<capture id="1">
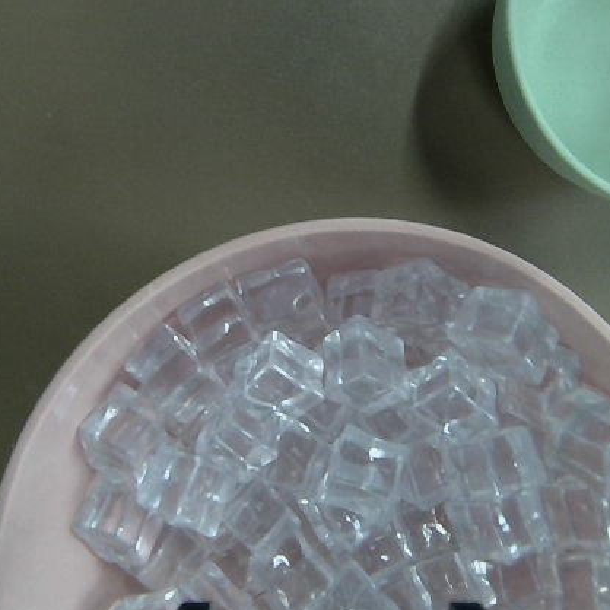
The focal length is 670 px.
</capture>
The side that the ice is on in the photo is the right.
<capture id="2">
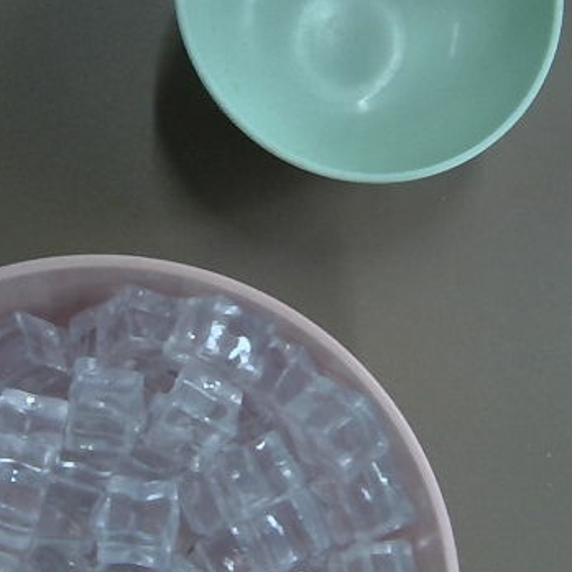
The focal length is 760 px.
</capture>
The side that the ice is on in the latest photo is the left.
